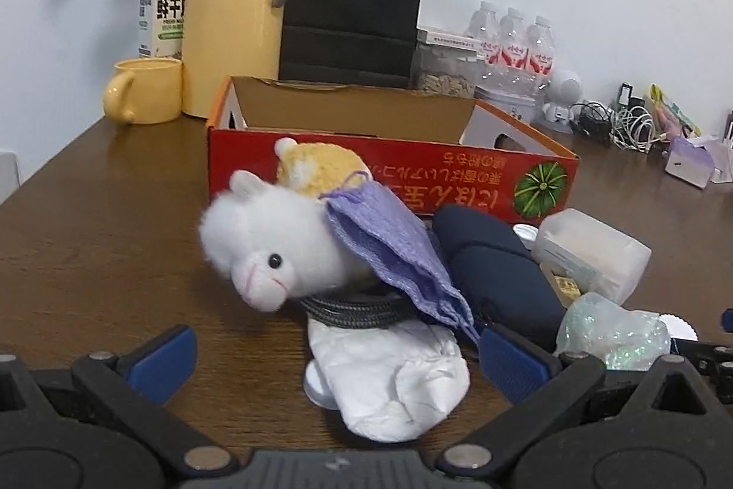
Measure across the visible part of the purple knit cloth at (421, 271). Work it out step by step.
Real size ≈ 9.2 cm
Edges: (337, 188), (474, 323)
Size in pixels = √((474 - 337)² + (323 - 188)²) = 192 px
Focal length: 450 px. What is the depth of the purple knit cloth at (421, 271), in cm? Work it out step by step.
Distance = focal length · real size / size in pixels = 450 · 9.2 / 192 = 21.6 cm
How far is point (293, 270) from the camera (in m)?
0.20
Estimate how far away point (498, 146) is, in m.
0.50
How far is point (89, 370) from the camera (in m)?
0.08
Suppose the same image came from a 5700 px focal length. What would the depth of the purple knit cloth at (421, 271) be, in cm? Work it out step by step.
Distance = focal length · real size / size in pixels = 5700 · 9.2 / 192 = 273.1 cm
